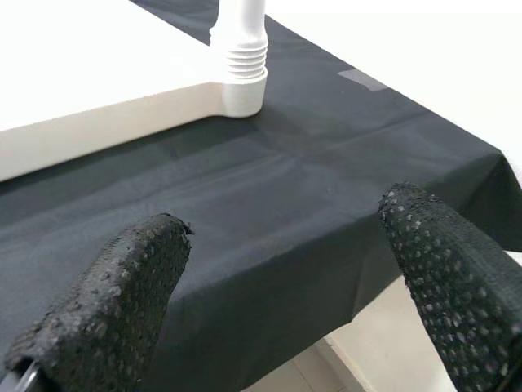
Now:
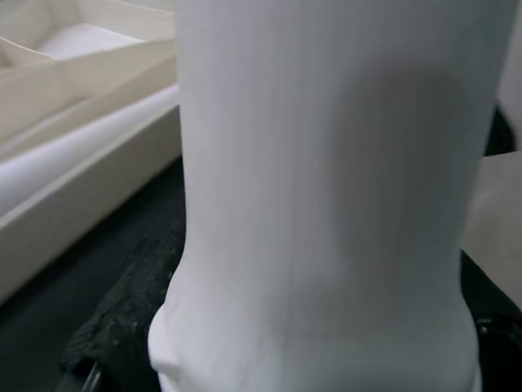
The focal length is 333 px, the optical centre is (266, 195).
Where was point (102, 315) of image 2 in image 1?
on the gripper
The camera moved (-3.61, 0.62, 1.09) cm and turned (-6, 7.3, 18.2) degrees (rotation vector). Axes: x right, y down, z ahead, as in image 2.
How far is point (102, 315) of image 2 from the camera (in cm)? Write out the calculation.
Same point in image 1: it moves with the camera, so can't triangulate
Depth: about 5.8 cm
